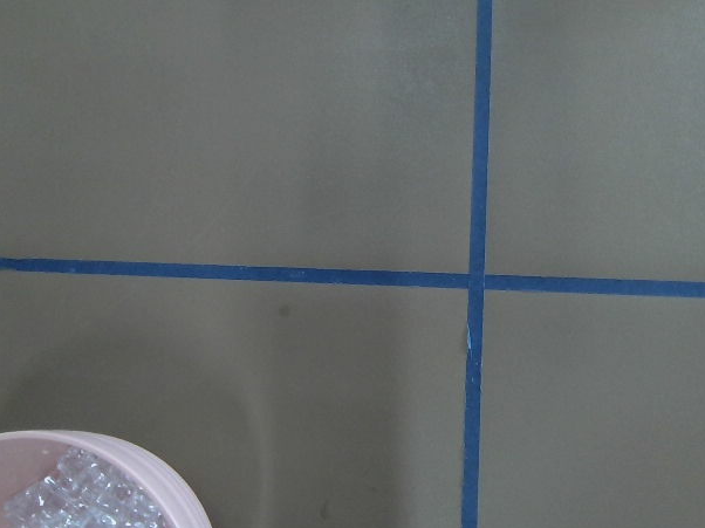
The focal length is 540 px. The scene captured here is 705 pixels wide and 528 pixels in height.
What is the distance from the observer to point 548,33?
369 millimetres

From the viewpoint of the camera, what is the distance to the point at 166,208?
395mm

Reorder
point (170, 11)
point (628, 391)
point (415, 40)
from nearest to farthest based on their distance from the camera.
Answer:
point (628, 391) < point (415, 40) < point (170, 11)

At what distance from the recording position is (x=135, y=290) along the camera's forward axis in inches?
15.46

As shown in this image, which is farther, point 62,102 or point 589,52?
point 62,102

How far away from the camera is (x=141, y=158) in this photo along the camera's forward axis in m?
0.400

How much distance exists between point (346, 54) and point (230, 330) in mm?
213

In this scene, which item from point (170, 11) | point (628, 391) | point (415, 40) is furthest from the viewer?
point (170, 11)

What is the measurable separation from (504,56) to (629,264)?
0.163m

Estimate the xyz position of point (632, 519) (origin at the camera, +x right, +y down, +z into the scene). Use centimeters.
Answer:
(17.5, 16.0, 33.7)

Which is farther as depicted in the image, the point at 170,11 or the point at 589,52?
the point at 170,11

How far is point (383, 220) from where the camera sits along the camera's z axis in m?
0.373

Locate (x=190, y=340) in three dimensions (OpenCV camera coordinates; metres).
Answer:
(-0.115, 0.054, 0.384)

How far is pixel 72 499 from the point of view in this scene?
0.339 metres

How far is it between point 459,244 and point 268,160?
147mm

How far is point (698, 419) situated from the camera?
33.7 centimetres

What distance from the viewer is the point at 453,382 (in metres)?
0.358

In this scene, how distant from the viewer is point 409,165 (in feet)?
1.226

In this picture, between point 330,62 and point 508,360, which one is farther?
point 330,62

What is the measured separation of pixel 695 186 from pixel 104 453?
38.7 centimetres

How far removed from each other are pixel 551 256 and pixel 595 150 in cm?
7.7

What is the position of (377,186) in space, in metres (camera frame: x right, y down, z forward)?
(0.017, -0.054, 0.375)
